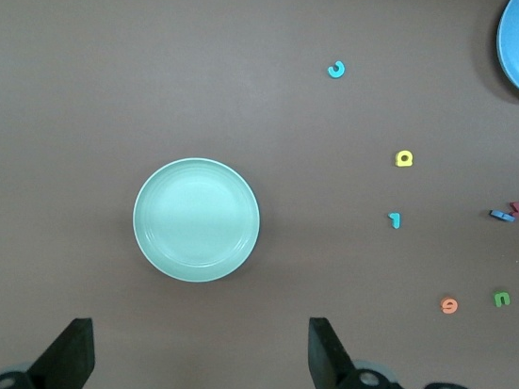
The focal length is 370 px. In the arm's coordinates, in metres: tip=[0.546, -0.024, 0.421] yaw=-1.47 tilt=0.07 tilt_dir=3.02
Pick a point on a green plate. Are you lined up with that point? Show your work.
Green plate: at (196, 217)
Where the gripper would land: (222, 186)
Offset right in the image ≈ -0.043 m
Offset up in the image ≈ -0.050 m
Image right, in the arm's axes = (cos(yaw), sin(yaw)) = (cos(-1.47), sin(-1.47)) = (0.101, -0.995)
Image up, in the arm's axes = (-sin(yaw), cos(yaw)) = (0.995, 0.101)
Move = offset right × image right + offset up × image up = -0.043 × (0.101, -0.995) + (-0.050) × (0.995, 0.101) = (-0.054, 0.038) m
Target = tip + move = (0.546, -0.024) + (-0.054, 0.038) = (0.492, 0.014) m
Length of the move = √((-0.054)² + 0.038²) = 0.066 m
Lined up (within 0.02 m)? 0.066 ≥ 0.02, so no
